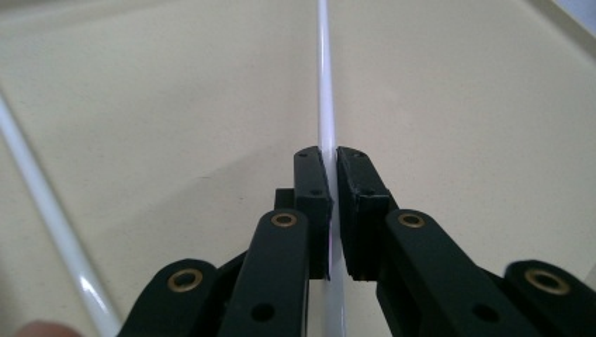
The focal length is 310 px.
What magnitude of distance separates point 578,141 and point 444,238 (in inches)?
7.77

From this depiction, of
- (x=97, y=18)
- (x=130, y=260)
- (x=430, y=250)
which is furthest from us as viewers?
(x=97, y=18)

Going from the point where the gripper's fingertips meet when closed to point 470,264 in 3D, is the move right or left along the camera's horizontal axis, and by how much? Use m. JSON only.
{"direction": "right", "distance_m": 0.023}

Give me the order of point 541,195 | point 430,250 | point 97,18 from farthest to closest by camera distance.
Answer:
point 541,195 > point 97,18 > point 430,250

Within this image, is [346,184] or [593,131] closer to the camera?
[346,184]

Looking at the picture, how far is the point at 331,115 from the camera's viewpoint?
0.15m

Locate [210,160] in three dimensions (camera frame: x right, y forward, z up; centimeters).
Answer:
(-3.8, 13.1, 0.3)

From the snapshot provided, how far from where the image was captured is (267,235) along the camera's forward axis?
0.221 ft

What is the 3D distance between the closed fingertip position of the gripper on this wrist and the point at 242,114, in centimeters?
5.6

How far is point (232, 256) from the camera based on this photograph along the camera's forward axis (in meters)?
0.12

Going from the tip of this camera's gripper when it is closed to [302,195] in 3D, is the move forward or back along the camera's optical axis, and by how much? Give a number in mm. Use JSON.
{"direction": "back", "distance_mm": 33}

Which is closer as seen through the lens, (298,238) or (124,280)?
(298,238)

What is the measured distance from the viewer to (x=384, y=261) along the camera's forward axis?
0.07m

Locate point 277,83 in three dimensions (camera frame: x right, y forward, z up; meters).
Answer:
(-0.011, 0.157, 0.044)

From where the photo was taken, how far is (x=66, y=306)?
99 mm

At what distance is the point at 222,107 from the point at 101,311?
93 mm

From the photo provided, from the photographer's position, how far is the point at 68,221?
0.358 ft

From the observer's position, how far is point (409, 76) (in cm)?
18.3

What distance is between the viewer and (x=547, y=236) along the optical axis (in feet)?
0.52

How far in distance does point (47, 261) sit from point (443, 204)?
6.51 inches

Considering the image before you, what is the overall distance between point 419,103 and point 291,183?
0.09m

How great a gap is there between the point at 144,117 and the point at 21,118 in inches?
1.74

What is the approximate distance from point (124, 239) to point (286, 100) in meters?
0.09

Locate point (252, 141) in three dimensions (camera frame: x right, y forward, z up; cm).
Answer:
(-2.1, 14.0, 1.3)

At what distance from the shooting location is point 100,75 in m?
0.14

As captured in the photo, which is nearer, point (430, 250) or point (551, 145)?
point (430, 250)

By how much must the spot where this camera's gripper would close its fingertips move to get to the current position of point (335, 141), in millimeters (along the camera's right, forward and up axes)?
(6, 22, 14)
